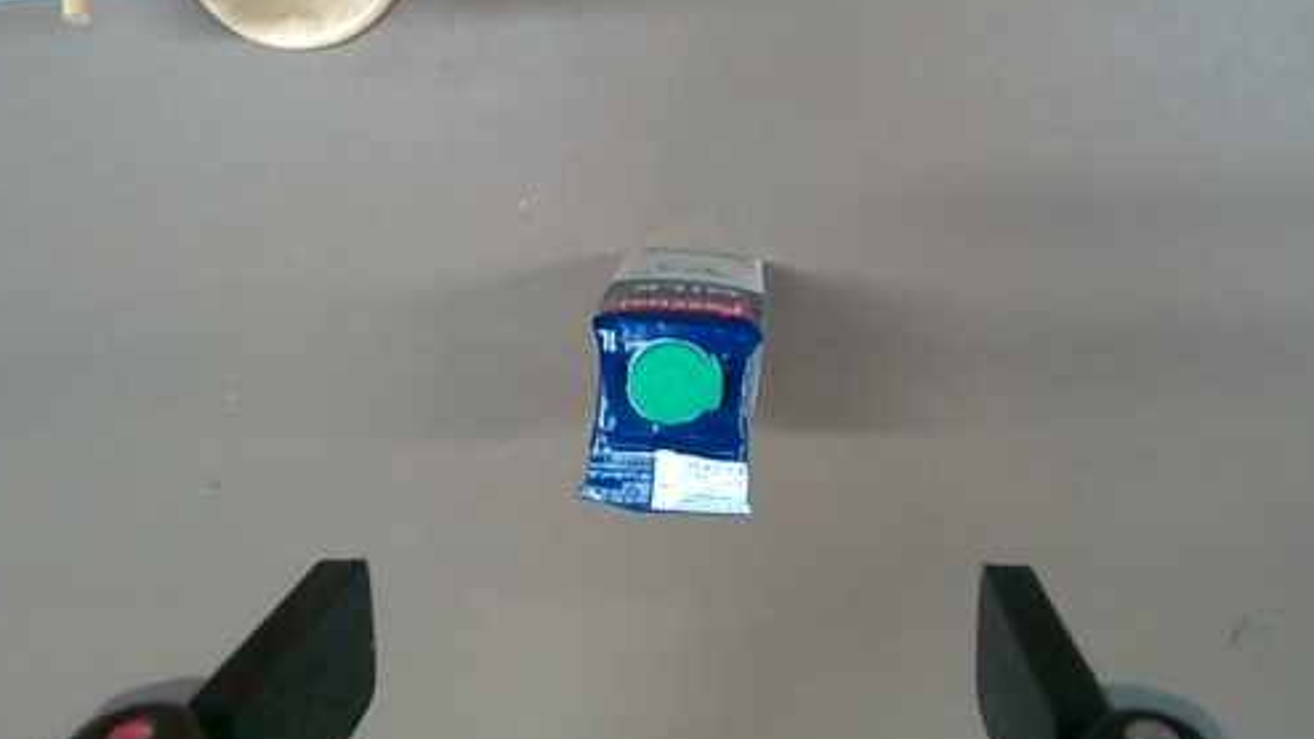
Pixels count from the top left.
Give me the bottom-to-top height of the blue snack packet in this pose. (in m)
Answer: 0.202 metres
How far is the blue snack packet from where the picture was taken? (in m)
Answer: 0.406 metres
